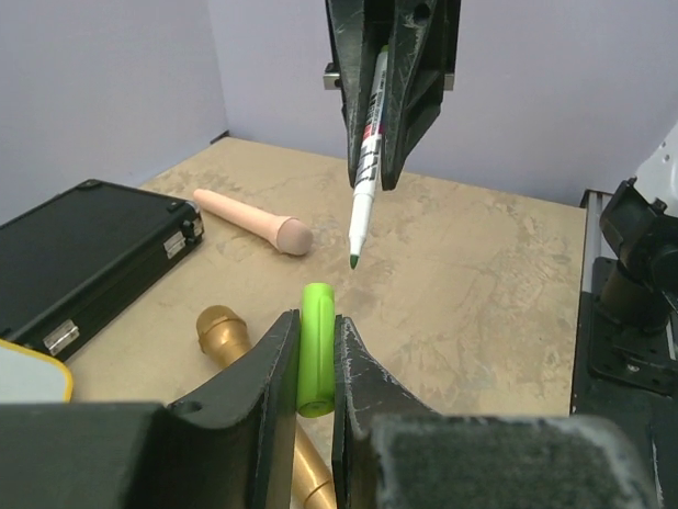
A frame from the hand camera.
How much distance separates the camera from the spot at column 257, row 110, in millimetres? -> About 905 mm from the camera.
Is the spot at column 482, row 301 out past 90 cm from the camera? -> no
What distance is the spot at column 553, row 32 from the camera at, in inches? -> Close to 23.3 in.
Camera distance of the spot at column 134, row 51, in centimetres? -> It's about 70.6 cm away.
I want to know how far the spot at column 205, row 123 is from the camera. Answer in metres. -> I'd estimate 0.903 m.
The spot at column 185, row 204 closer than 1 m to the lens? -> yes
